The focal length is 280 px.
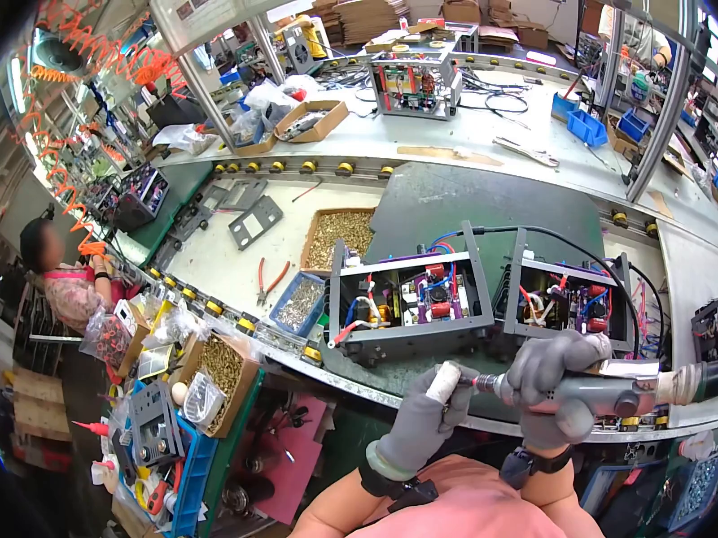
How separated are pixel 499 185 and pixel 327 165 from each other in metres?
0.552

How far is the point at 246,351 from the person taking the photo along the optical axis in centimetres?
55.9

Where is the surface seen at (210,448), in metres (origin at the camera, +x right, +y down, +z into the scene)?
(-0.337, 0.405, 0.454)

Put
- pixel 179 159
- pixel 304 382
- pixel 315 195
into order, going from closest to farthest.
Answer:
pixel 304 382
pixel 315 195
pixel 179 159

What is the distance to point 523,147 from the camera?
2.170 ft

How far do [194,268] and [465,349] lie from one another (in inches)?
36.07

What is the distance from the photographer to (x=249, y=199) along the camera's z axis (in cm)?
96.4

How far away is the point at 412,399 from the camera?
27.9 cm

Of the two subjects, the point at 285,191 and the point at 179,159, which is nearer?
the point at 285,191

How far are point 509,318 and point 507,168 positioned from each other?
51.1 cm

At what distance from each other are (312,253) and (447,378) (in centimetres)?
54.2

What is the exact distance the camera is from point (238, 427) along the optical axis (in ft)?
1.595

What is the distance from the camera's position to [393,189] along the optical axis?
0.695 meters

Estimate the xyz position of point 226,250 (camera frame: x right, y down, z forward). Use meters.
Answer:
(-0.458, -0.060, 0.873)

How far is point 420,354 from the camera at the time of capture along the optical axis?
463 millimetres

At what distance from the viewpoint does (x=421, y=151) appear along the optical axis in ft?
2.500

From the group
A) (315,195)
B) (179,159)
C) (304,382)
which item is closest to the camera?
(304,382)

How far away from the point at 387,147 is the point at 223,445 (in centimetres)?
94.2

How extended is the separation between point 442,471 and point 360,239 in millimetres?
577

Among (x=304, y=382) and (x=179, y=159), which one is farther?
(x=179, y=159)

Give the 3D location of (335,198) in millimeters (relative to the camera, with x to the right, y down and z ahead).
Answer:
(-76, -222, 850)

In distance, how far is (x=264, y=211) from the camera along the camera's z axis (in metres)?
0.910

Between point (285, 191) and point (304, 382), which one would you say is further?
point (285, 191)
